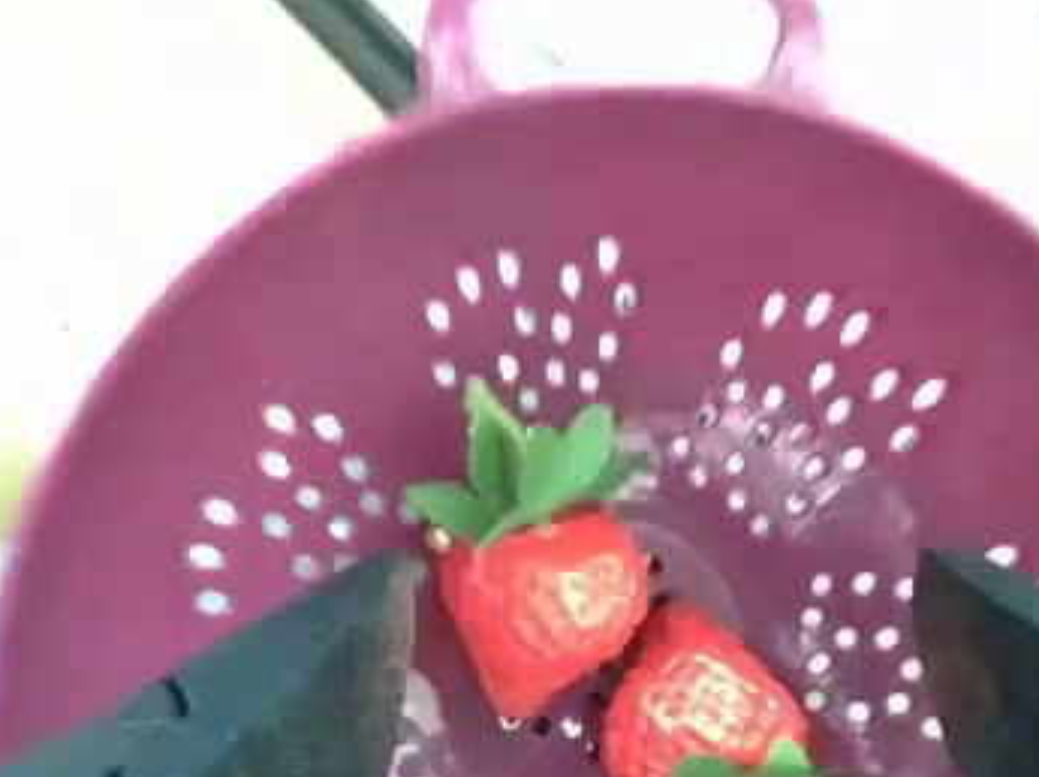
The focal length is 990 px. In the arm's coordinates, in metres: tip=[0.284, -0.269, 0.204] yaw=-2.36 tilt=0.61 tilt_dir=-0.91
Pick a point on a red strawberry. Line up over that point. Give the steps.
Red strawberry: pixel (543, 561)
Where the gripper would land: (630, 626)
Gap right in the image: about -0.014 m
Gap up in the image: about 0.010 m
Image right, in the arm's axes = (cos(yaw), sin(yaw)) = (cos(-2.36), sin(-2.36)) = (-0.710, -0.704)
Image up, in the arm's axes = (-sin(yaw), cos(yaw)) = (0.704, -0.710)
Move = gap right * image right + gap up * image up = -0.014 * (-0.710, -0.704) + 0.010 * (0.704, -0.710) = (0.017, 0.003) m
Goal = tip + move = (0.284, -0.269) + (0.017, 0.003) = (0.301, -0.266) m
Length of the move = sqrt(0.017^2 + 0.003^2) = 0.017 m
Lined up before the move (within 0.02 m)? 0.017 < 0.02, so yes
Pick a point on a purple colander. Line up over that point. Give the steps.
Purple colander: pixel (691, 257)
Where the gripper would land: (630, 626)
Gap right in the image: about 0.008 m
Gap up in the image: about 0.058 m
Image right, in the arm's axes = (cos(yaw), sin(yaw)) = (cos(-2.36), sin(-2.36)) = (-0.710, -0.704)
Image up, in the arm's axes = (-sin(yaw), cos(yaw)) = (0.704, -0.710)
Move = gap right * image right + gap up * image up = 0.008 * (-0.710, -0.704) + 0.058 * (0.704, -0.710) = (0.035, -0.047) m
Goal = tip + move = (0.284, -0.269) + (0.035, -0.047) = (0.319, -0.316) m
Length of the move = sqrt(0.035^2 + (-0.047)^2) = 0.059 m
Lined up before the move (within 0.02 m)? 0.059 >= 0.02, so no
